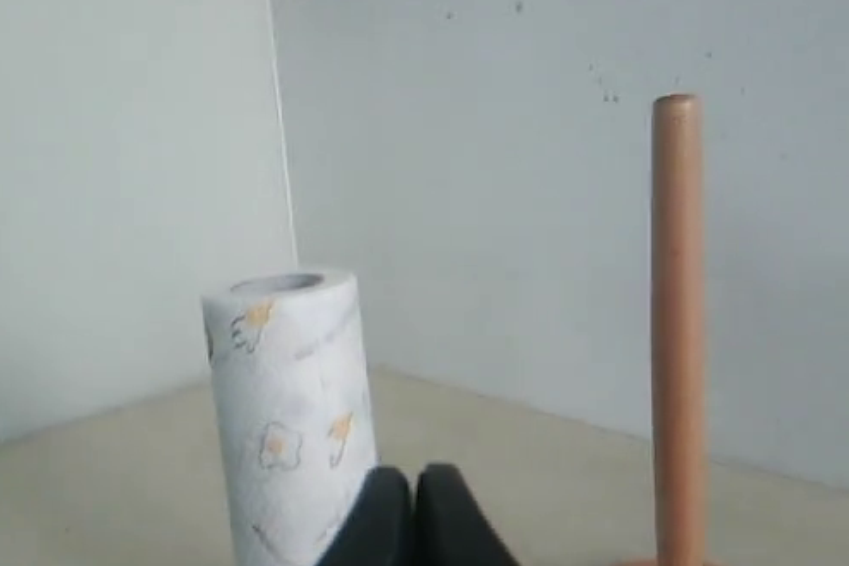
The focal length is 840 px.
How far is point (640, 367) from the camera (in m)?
0.80
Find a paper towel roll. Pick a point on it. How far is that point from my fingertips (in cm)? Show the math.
Where the fingertips would meet: at (416, 526), depth: about 12.0 cm
Paper towel roll: at (282, 334), depth: about 41.0 cm
Ahead = object depth - fingertip depth = 41.0 - 12.0 = 29.0 cm
Right of the fingertips: about -6.6 cm
Down from the fingertips: about -1.6 cm
Straight-line distance = sqrt(ahead^2 + right^2 + down^2) = sqrt(29.0^2 + (-6.6)^2 + (-1.6)^2) = 29.8 cm
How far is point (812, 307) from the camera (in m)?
0.68
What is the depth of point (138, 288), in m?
1.03
